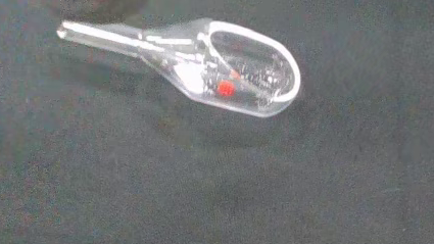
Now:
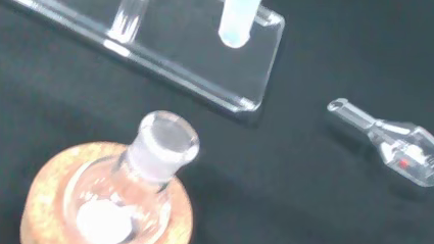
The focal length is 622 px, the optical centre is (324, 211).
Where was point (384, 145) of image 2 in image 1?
[180, 69]
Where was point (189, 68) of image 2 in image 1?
out of view
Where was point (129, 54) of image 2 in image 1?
out of view
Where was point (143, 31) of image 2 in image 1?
out of view
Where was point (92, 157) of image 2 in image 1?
out of view
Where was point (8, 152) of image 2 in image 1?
out of view
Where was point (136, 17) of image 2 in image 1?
out of view
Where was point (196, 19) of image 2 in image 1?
out of view
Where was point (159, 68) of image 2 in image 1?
out of view
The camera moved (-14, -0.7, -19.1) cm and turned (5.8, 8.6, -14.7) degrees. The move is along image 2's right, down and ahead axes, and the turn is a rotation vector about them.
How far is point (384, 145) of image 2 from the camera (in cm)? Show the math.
Same point in image 1: (180, 69)
Lens distortion: small
Without the rotation = (180, 69) rotated by (-5.8, -8.6, 14.7) degrees = (117, 84)
Parallax in x = 117 - 384 = -267 px
Pixels from centre = 117 - 324 = -207 px
Depth = (focal length · move right - pixels from centre · move ahead) / parallax = (622 · (-14) - (-207) · (-19.1)) / (-267) = (-8708 - 3953.7) / (-267) = -12661.7 / (-267) = 47.4 cm
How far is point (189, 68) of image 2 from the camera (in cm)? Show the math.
Same point in image 1: out of view, so can't triangulate
Depth ≈ 41.5 cm
